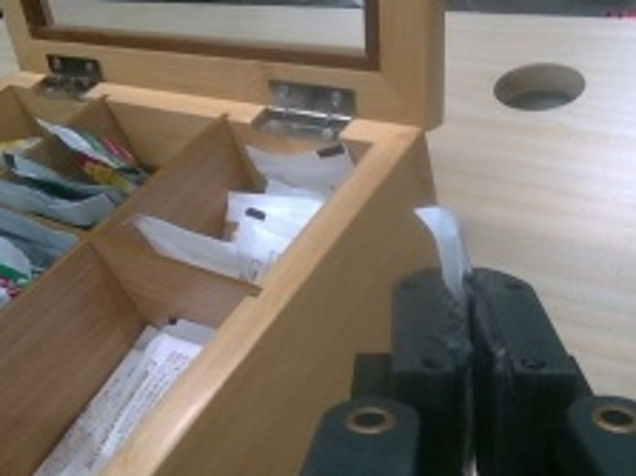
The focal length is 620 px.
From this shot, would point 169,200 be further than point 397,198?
Yes

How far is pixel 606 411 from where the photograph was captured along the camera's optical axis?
0.220ft

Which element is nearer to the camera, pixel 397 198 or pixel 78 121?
pixel 397 198

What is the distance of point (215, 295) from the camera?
18.4cm

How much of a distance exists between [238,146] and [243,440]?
12.3cm

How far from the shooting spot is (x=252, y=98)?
0.244 m

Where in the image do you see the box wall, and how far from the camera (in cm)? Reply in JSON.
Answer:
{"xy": [323, 306], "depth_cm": 17.6}

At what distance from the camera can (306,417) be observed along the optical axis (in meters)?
0.181

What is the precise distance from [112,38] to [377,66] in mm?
133

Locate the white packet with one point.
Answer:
[446,238]

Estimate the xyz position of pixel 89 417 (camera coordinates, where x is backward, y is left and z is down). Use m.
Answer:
(-0.207, 0.073, 0.058)

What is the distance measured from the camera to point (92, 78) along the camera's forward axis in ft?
0.974

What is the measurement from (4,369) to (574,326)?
0.187m

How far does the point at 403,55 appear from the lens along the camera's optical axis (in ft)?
0.656

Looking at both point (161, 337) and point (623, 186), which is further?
point (623, 186)

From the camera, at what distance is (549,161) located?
0.950 feet

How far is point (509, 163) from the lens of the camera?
29.5cm

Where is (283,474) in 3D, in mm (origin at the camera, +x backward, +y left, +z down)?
(-178, 10, 69)

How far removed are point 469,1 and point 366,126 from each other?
179.1 centimetres
